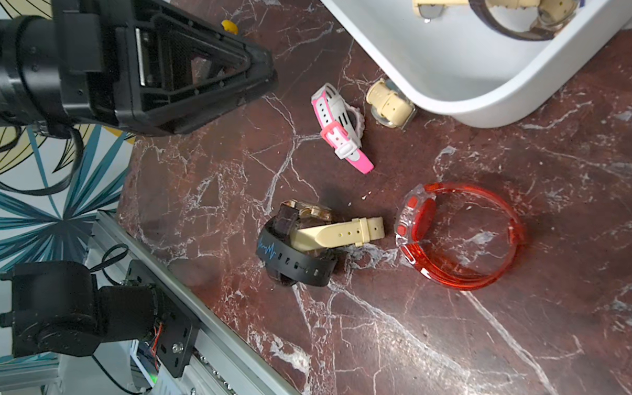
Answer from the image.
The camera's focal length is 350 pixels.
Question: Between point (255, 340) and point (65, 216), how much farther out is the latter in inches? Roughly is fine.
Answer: The extra depth of point (65, 216) over point (255, 340) is 13 inches.

